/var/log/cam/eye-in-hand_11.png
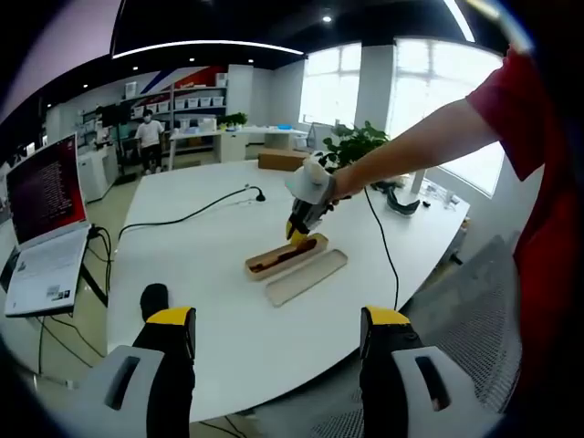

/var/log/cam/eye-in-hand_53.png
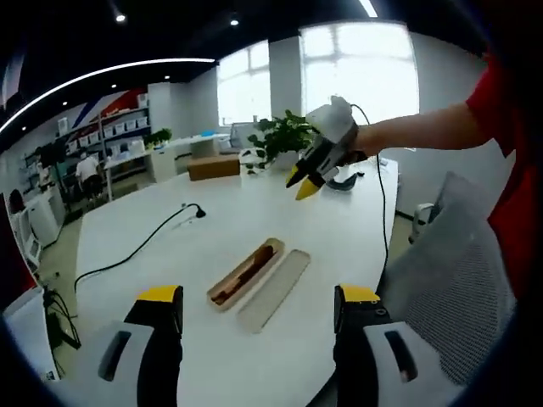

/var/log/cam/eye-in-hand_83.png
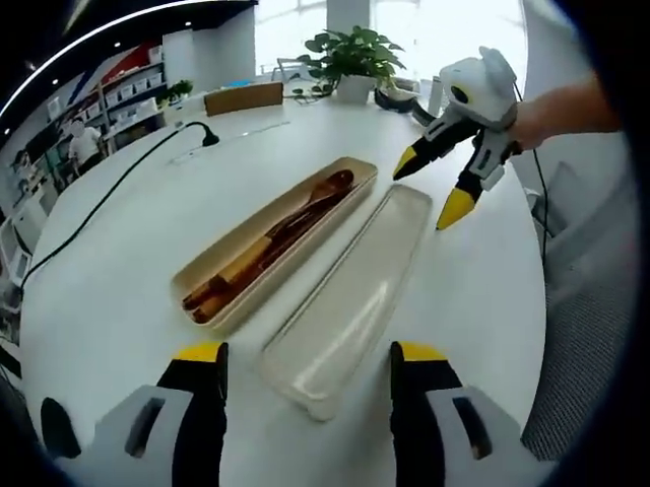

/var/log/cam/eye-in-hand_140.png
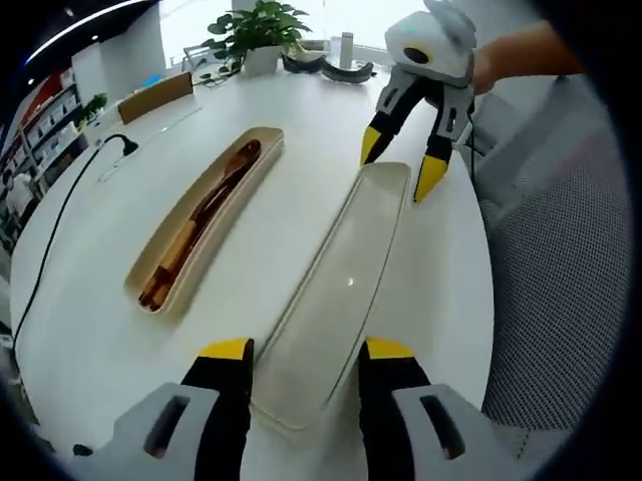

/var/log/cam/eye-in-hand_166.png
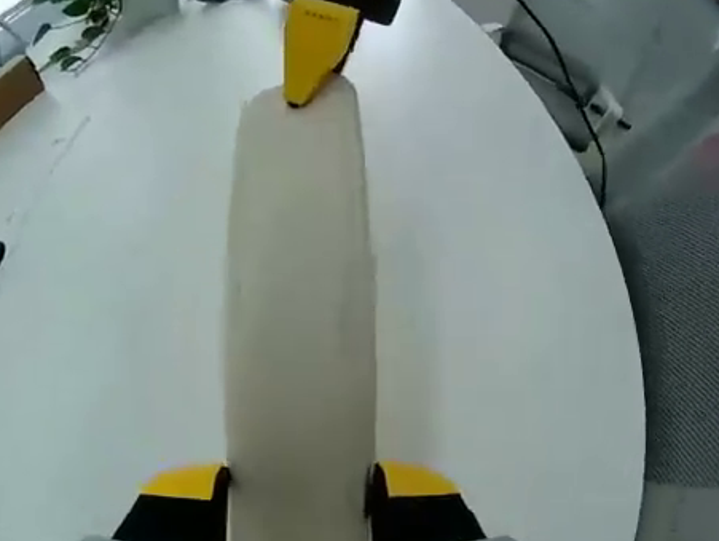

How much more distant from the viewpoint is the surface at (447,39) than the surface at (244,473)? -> 34.1 centimeters
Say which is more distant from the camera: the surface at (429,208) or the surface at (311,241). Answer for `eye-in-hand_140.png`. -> the surface at (429,208)
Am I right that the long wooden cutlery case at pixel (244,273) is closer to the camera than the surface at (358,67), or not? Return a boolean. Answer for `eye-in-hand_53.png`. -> true
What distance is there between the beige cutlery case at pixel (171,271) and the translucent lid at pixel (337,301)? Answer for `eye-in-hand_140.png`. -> 11.9 centimeters
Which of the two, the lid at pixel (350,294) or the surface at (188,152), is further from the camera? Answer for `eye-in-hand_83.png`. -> the surface at (188,152)
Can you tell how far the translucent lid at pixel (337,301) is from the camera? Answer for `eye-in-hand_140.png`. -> 13.1 centimeters
